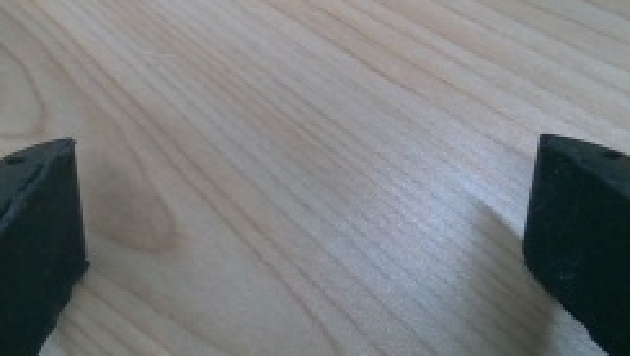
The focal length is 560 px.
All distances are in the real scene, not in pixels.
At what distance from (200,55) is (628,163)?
0.081 meters

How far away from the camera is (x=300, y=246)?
0.103 meters

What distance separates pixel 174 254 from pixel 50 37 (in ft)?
0.190

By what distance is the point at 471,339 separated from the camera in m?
0.100

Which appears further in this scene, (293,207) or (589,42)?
(589,42)

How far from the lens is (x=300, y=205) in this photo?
10.6cm

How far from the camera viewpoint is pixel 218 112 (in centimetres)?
11.3

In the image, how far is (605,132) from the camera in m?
0.119

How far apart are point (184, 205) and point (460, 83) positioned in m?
0.063

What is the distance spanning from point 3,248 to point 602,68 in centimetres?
12.1

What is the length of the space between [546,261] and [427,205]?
0.93 inches

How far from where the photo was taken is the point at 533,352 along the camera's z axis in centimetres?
10.0

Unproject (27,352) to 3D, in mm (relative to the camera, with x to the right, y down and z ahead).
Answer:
(-35, 21, 68)

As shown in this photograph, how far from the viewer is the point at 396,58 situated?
0.401 ft

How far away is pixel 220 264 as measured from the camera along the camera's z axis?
100 millimetres

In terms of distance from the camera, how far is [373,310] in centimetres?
10.0

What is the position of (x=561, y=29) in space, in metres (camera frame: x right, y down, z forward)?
(0.055, -0.034, 0.130)

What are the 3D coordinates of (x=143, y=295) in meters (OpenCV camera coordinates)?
(-0.030, 0.020, 0.097)

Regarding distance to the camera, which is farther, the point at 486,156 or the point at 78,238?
the point at 486,156

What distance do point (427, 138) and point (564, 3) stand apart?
51 millimetres
